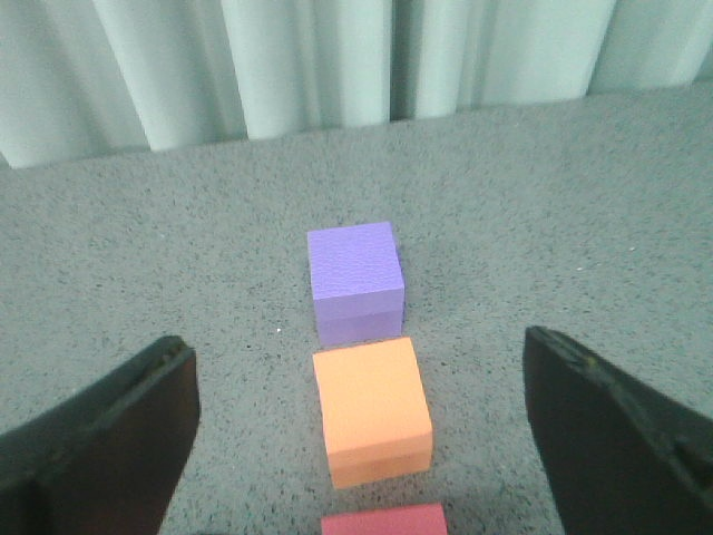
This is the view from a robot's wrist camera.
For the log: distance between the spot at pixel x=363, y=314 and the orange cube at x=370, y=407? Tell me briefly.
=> 8.0 cm or so.
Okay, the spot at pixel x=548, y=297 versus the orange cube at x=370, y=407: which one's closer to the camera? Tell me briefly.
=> Pretty sure it's the orange cube at x=370, y=407.
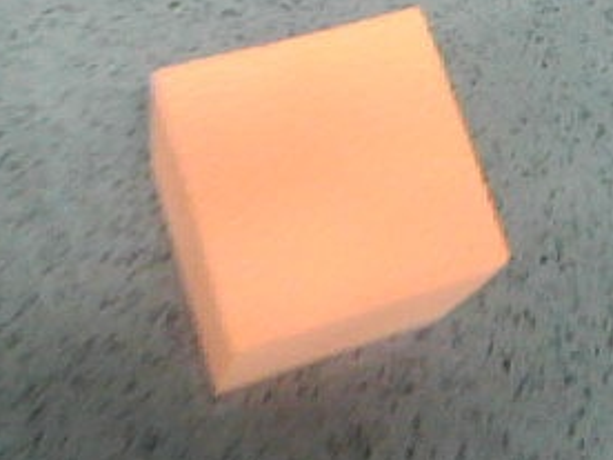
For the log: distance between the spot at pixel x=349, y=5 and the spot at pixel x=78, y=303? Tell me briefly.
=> 10.8 cm or so.
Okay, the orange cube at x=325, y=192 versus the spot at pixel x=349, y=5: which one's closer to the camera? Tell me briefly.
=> Pretty sure it's the orange cube at x=325, y=192.
